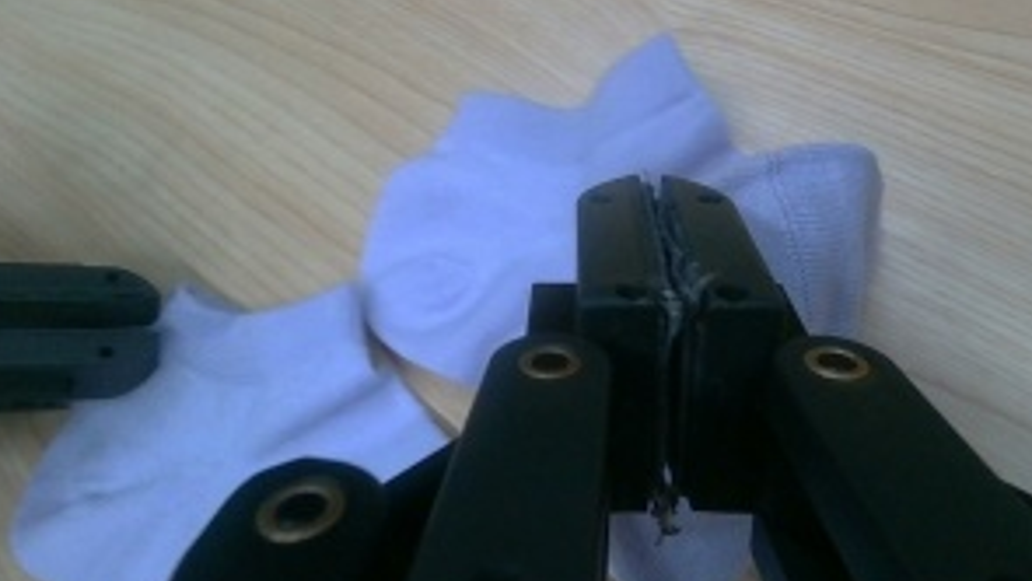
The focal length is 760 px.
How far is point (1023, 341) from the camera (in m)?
0.150
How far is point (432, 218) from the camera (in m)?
0.192
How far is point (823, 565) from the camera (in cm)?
6.7
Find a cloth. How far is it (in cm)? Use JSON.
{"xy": [267, 393], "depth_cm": 17.8}
